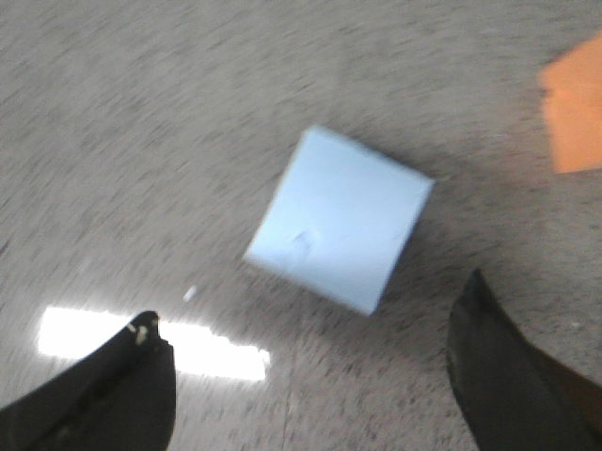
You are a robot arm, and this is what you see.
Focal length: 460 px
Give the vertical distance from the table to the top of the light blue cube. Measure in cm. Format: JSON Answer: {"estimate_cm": 5.9}
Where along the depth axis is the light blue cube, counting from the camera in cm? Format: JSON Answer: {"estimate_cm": 19.8}
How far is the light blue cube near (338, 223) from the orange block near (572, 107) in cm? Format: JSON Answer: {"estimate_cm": 14.6}
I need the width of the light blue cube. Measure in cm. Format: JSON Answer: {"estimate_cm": 5.9}
